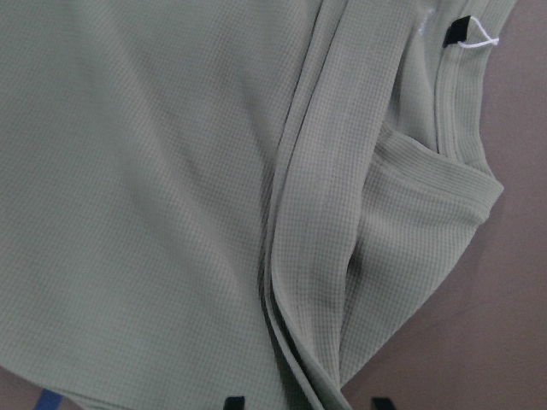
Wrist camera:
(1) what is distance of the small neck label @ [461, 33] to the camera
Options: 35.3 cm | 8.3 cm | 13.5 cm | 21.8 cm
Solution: 21.8 cm
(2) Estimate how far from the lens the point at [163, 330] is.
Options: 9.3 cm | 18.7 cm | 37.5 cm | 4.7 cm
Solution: 18.7 cm
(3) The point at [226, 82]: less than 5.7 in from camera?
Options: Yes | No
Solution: No
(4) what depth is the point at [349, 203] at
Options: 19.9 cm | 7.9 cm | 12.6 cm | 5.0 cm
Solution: 19.9 cm
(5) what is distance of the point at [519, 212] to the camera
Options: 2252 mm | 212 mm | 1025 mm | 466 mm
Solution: 212 mm
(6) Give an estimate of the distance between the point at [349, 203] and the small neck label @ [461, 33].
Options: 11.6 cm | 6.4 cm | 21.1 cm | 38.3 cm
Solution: 11.6 cm
